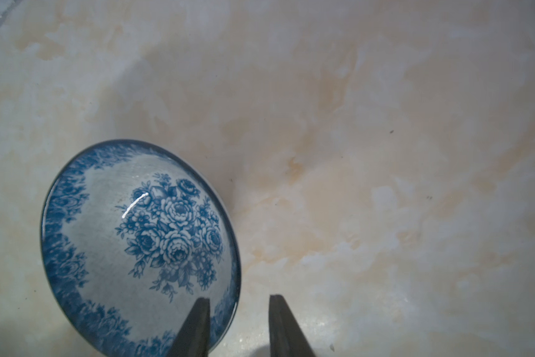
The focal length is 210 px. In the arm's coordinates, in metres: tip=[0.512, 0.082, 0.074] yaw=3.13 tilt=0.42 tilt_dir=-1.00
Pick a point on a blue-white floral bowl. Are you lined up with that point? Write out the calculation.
Blue-white floral bowl: at (139, 244)
Spot straight below the gripper: (239, 292)
Error right in the picture ≈ -0.079 m
Error up in the picture ≈ 0.001 m
Picture right, in the arm's axes = (cos(yaw), sin(yaw)) = (cos(3.13), sin(3.13)) = (-1.000, 0.012)
Picture up, in the arm's axes = (-sin(yaw), cos(yaw)) = (-0.012, -1.000)
Move = error right · picture right + error up · picture up = -0.079 · (-1.000, 0.012) + 0.001 · (-0.012, -1.000) = (0.079, -0.002) m
Target = tip + move = (0.512, 0.082) + (0.079, -0.002) = (0.591, 0.080) m
Distance to move = √(0.079² + (-0.002)²) = 0.079 m
Lined up (within 0.02 m)? 0.079 ≥ 0.02, so no
